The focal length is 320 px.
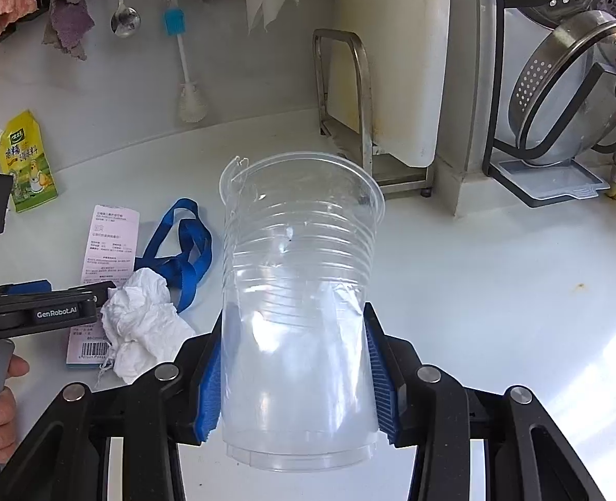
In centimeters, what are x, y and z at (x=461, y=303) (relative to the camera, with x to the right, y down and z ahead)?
(11.7, 4.0, 22.0)

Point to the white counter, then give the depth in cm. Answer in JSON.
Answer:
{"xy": [502, 301], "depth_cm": 21.5}

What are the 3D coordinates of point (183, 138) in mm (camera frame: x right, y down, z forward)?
(-197, -176, 457)

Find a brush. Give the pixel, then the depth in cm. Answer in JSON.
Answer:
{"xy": [192, 94], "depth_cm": 41.2}

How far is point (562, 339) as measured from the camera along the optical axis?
0.177 m

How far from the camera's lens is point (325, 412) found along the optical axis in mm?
82

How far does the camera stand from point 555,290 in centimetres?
21.2

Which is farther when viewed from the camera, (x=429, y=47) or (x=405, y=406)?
(x=429, y=47)

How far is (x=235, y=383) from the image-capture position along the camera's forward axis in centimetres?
8.9

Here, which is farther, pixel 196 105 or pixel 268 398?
pixel 196 105

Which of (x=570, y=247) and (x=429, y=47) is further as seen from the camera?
(x=570, y=247)

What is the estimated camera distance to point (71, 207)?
0.400 m

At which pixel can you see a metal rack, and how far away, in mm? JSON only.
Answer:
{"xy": [358, 63], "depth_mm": 231}

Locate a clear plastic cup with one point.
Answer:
[301, 249]

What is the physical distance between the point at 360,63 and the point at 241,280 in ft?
0.720

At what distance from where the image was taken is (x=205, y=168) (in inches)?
16.76

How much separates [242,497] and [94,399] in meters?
0.118

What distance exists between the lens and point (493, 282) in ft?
0.752

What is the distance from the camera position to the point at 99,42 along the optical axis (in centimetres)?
32.8

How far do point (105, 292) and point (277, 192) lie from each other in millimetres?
187
